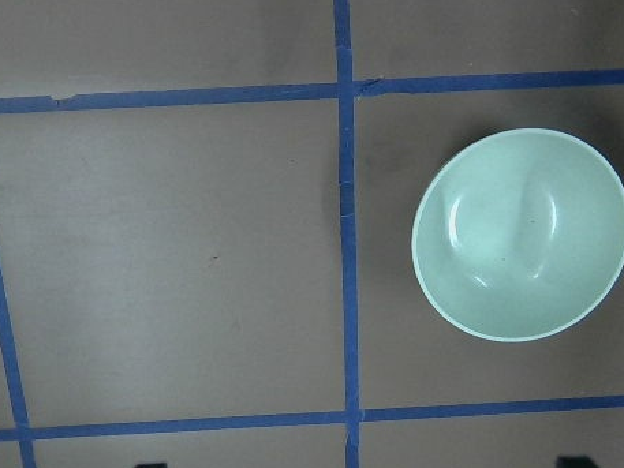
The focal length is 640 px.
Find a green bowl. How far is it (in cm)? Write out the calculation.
Pixel: (519, 232)
Endpoints: (520, 128), (520, 341)
Size in pixels = 341 − 128 = 213 px
Physical size ≈ 13.4 cm
Distance from the camera = focal length × physical size / size in pixels = 640 × 13.4 / 213 = 40.3 cm
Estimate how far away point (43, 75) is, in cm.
40.5
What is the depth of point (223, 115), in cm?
41.6
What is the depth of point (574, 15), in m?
0.406
